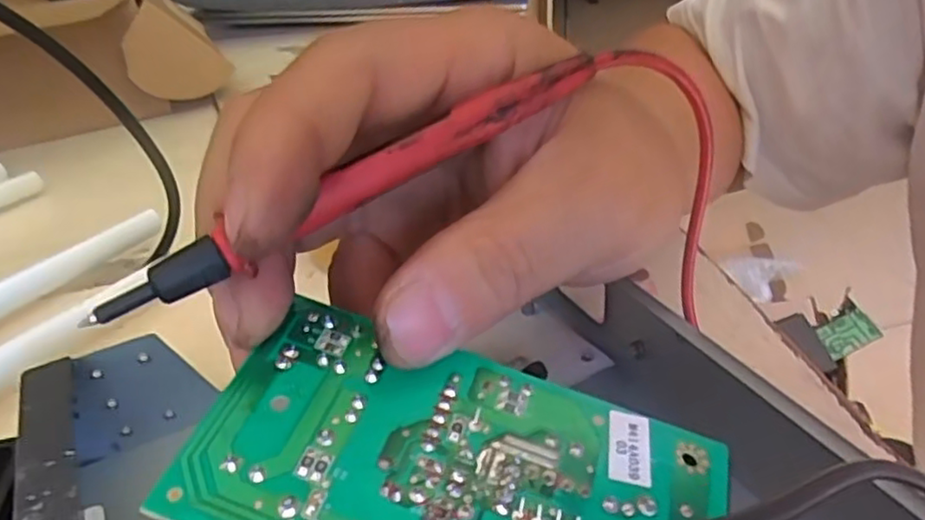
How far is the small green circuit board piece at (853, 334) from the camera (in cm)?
98.3
